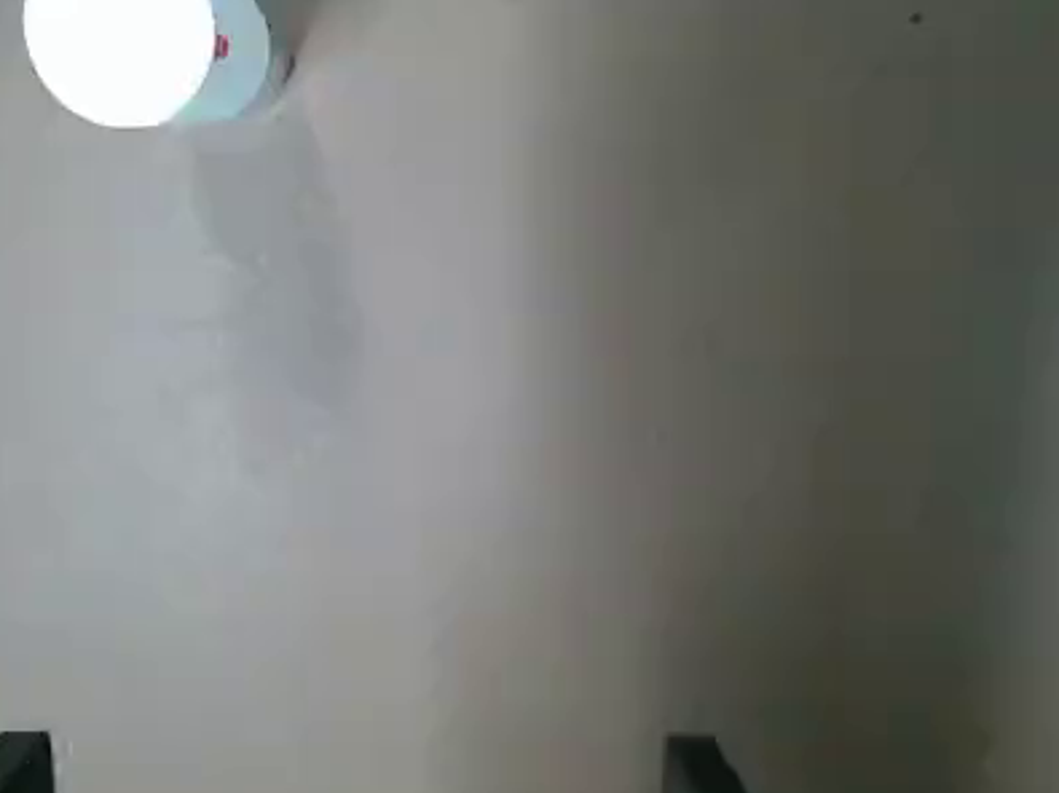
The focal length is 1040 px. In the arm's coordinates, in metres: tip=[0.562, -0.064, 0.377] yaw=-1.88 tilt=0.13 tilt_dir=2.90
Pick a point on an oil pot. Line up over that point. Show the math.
Oil pot: at (127, 22)
Where the gripper would land: (409, 322)
Offset right in the picture: about -0.081 m
Offset up in the picture: about 0.125 m
Picture right, in the arm's axes = (cos(yaw), sin(yaw)) = (cos(-1.88), sin(-1.88)) = (-0.304, -0.953)
Picture up, in the arm's axes = (-sin(yaw), cos(yaw)) = (0.953, -0.304)
Move = offset right * picture right + offset up * picture up = -0.081 * (-0.304, -0.953) + 0.125 * (0.953, -0.304) = (0.144, 0.039) m
Target = tip + move = (0.562, -0.064) + (0.144, 0.039) = (0.706, -0.025) m
Length of the move = sqrt(0.144^2 + 0.039^2) = 0.149 m
Lined up before the move (within 0.02 m)? 0.149 >= 0.02, so no
